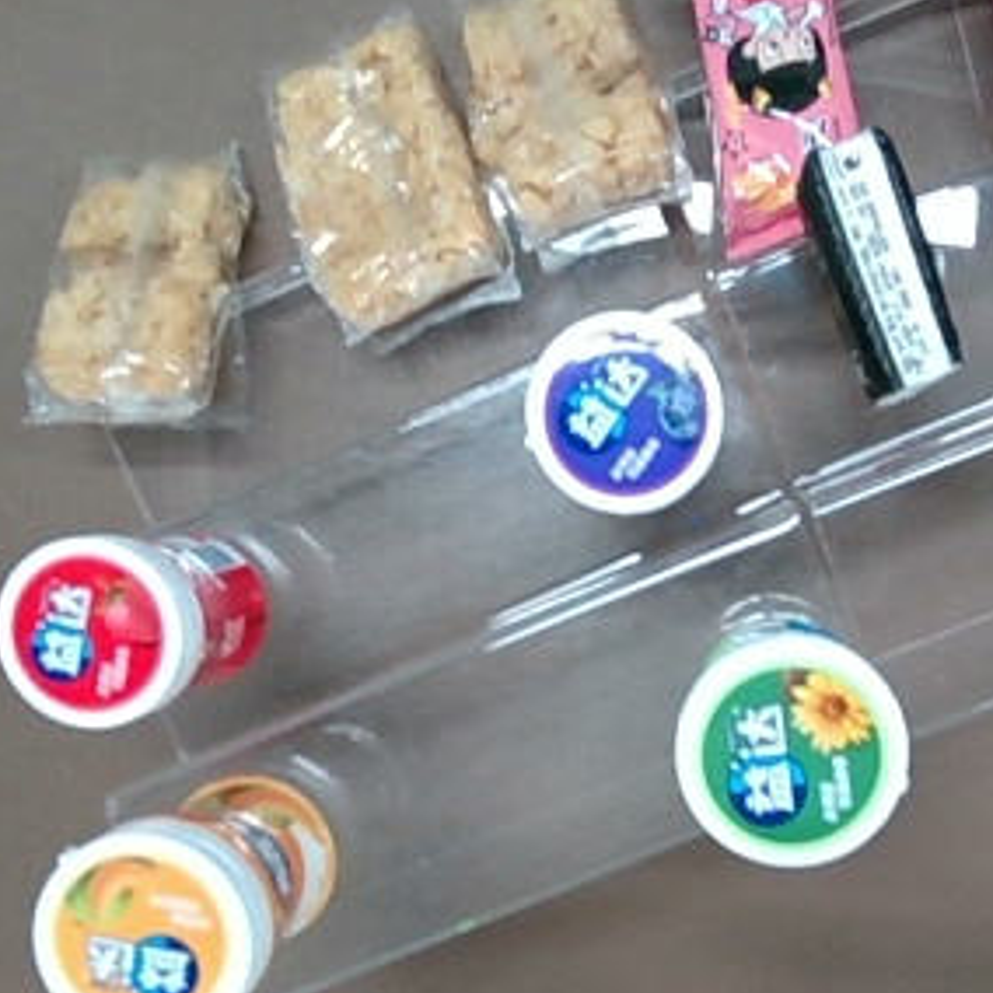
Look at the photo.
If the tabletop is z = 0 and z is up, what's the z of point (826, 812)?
0.232 metres.
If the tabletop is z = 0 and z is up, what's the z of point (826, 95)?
0.066 metres.
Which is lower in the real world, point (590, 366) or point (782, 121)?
Point (782, 121).
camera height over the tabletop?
0.546 metres.
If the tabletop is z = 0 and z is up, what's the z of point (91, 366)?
0.055 metres.
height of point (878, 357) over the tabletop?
0.139 metres.
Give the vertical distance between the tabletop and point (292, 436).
0.000 metres.
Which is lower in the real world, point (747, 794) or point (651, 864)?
Point (651, 864).
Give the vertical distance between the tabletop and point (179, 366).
0.055 metres.
